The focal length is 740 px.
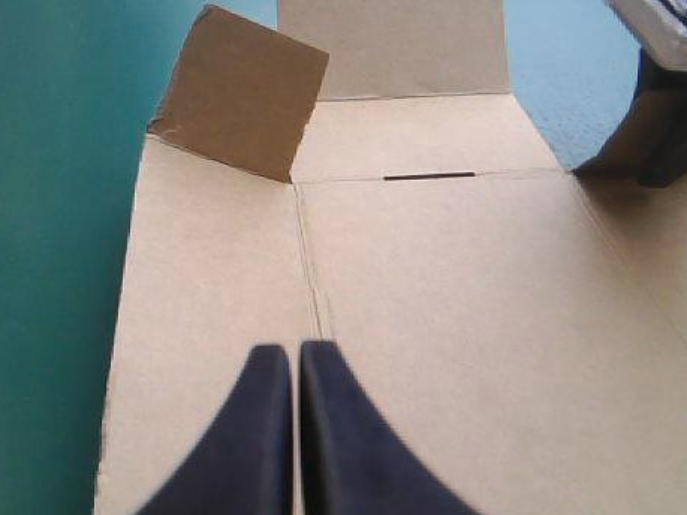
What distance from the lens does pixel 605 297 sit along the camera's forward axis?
1.328ft

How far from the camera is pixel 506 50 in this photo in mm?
577

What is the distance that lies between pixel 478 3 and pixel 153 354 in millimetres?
392

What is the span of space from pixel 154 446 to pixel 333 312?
0.391 feet

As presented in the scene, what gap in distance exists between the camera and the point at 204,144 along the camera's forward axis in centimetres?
44.9

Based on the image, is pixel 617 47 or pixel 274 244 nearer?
pixel 274 244

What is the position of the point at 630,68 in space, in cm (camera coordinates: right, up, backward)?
(22.8, 15.2, -60.5)

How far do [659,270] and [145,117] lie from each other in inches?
13.61

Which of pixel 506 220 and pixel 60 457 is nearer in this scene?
pixel 60 457

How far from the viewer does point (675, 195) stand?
1.564ft

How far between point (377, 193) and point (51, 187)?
0.672ft

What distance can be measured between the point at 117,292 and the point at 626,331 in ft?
0.853

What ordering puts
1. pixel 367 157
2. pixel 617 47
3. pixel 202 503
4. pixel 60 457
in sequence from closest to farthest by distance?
pixel 202 503, pixel 60 457, pixel 367 157, pixel 617 47

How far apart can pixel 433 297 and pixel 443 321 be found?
0.017 metres

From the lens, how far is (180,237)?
15.96 inches

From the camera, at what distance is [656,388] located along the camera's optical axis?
36.1 cm

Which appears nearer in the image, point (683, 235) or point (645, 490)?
point (645, 490)

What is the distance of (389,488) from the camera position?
78 mm

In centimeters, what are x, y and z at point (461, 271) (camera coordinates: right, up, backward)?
(6.4, -0.7, -41.3)

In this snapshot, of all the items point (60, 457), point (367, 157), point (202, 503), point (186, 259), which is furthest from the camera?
point (367, 157)

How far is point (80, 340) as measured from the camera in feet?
1.186

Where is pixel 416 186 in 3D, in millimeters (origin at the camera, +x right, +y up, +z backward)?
(46, 45, -470)

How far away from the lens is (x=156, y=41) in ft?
2.009
